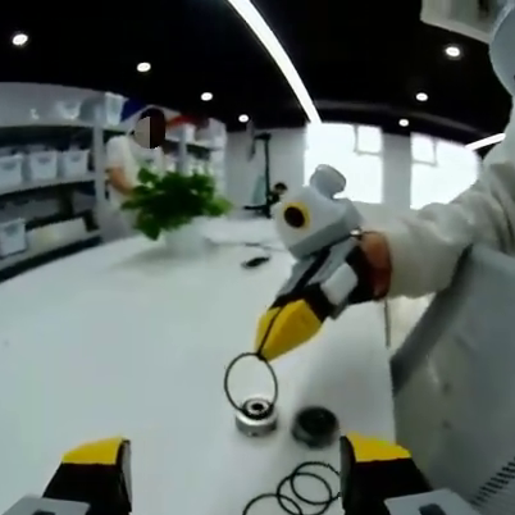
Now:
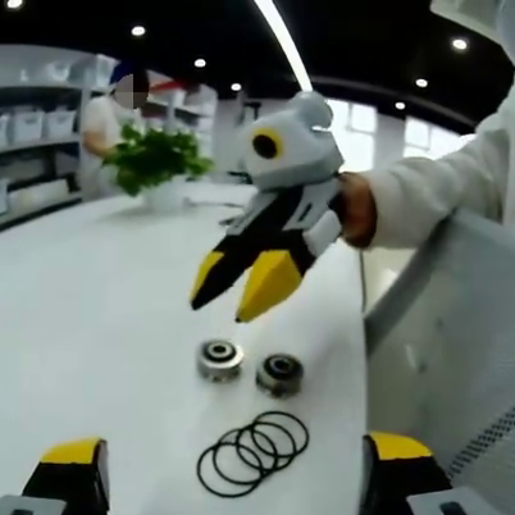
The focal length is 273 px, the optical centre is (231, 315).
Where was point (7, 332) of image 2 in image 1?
[39, 384]
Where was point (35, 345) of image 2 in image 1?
[70, 399]
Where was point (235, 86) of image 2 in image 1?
[242, 117]
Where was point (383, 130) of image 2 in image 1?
[389, 149]
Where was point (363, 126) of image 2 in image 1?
[369, 147]
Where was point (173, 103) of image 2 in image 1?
[184, 138]
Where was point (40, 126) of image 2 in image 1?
[55, 165]
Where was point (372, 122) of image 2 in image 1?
[377, 142]
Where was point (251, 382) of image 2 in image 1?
[288, 435]
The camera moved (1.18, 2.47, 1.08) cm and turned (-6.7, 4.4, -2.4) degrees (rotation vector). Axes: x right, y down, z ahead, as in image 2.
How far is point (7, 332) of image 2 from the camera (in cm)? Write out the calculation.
In image 1: (39, 384)
Lens distortion: too large to triangulate
Depth ≈ 26.0 cm
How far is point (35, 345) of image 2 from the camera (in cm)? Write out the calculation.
In image 1: (70, 399)
Lens distortion: too large to triangulate
Depth ≈ 24.8 cm
